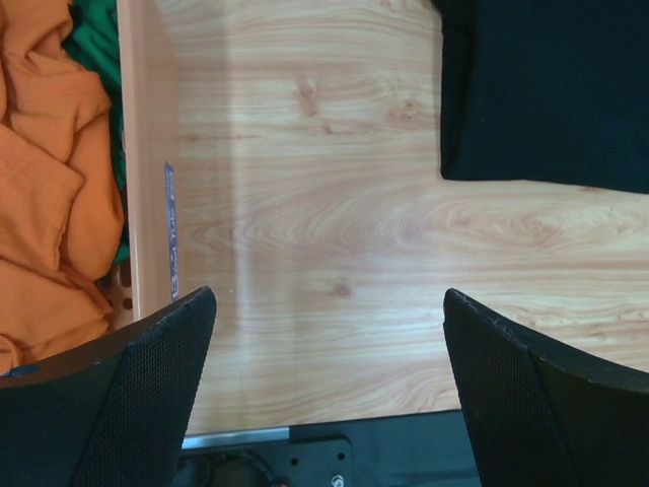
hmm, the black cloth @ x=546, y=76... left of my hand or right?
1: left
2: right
2: right
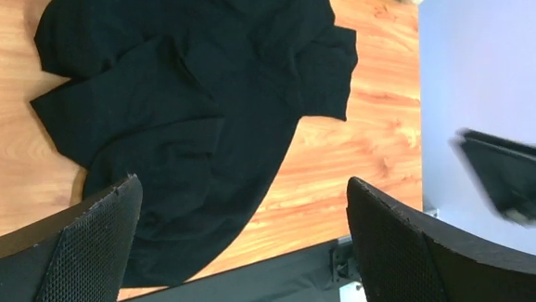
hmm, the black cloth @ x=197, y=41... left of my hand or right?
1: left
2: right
1: left
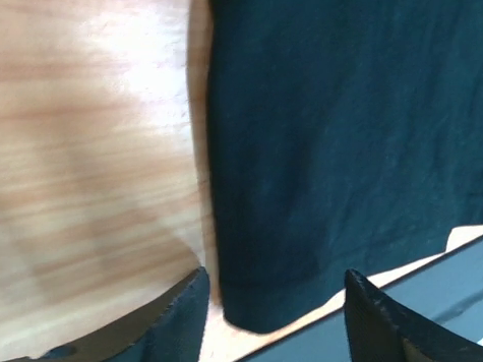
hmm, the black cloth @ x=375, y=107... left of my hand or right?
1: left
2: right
2: right
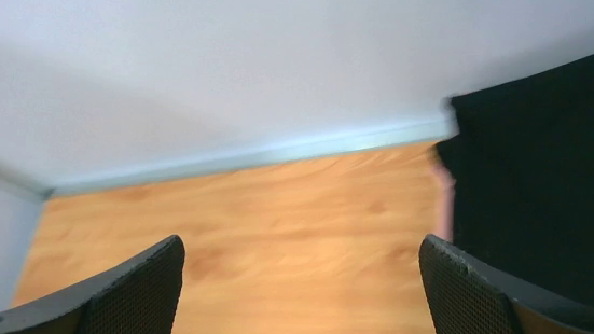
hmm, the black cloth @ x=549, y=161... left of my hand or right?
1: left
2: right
2: right
